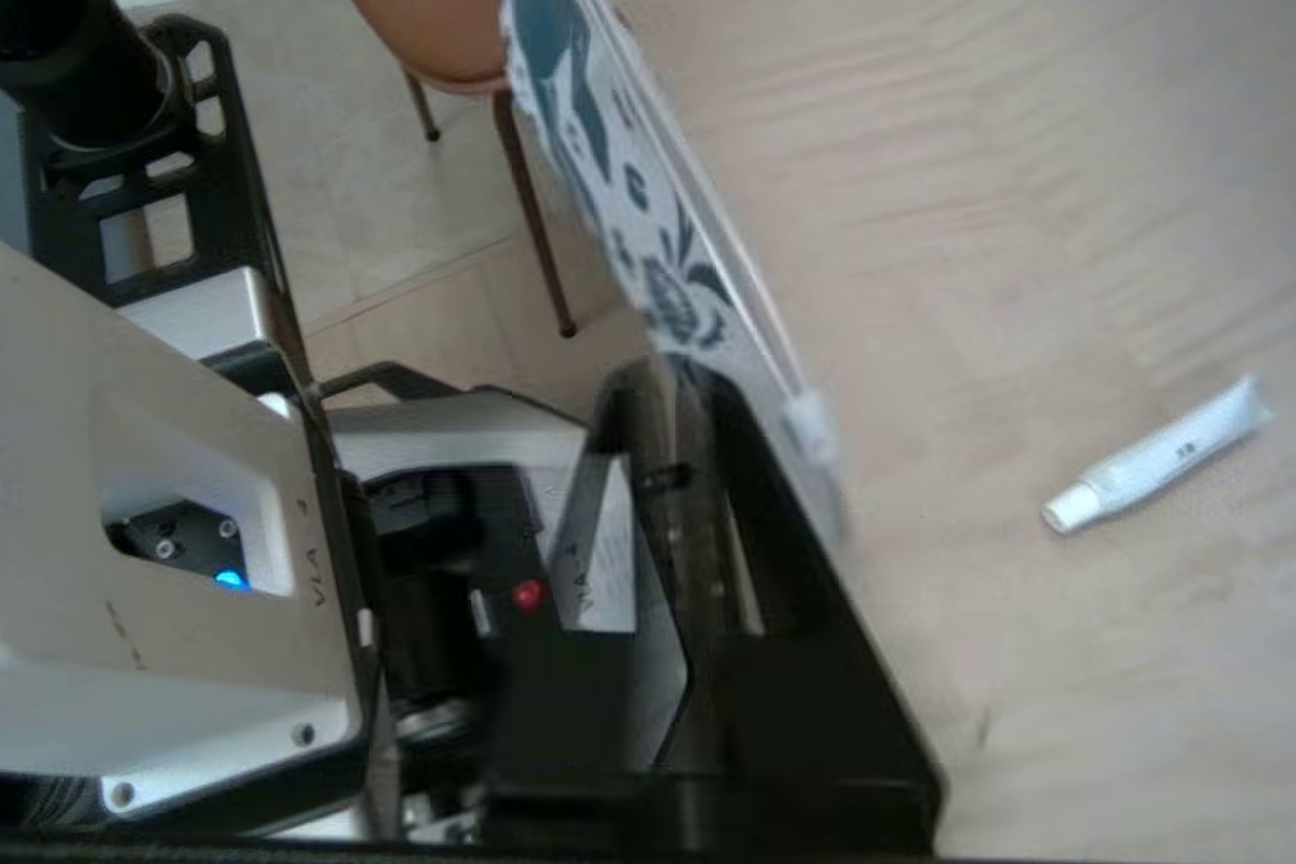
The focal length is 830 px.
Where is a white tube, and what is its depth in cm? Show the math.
Position in the image: (1135, 471)
Edges: (1048, 523), (1260, 399)
Span in the image = sqrt((1260 - 1048)^2 + (523 - 399)^2) = 246 px
Physical span ≈ 6.7 cm
Distance = focal length * physical span / span in the image = 830 * 6.7 / 246 = 22.6 cm
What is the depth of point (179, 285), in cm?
51.3
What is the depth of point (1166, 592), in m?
0.228
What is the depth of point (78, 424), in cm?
27.4
